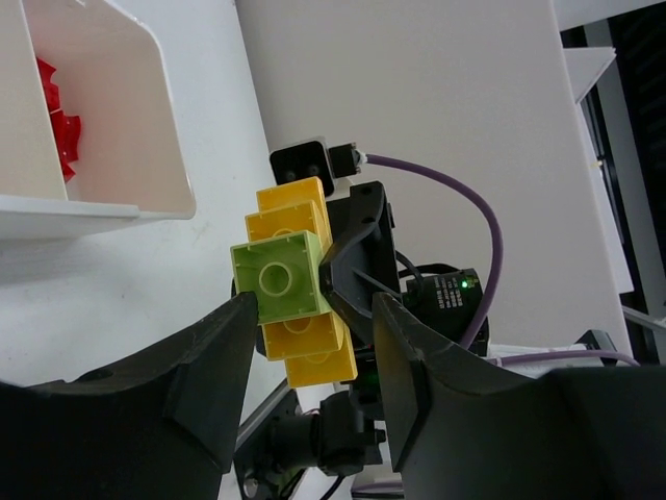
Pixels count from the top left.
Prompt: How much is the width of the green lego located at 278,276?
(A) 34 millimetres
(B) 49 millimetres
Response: (A)

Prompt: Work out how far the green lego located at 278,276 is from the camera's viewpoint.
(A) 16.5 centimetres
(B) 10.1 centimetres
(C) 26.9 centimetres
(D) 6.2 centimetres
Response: (A)

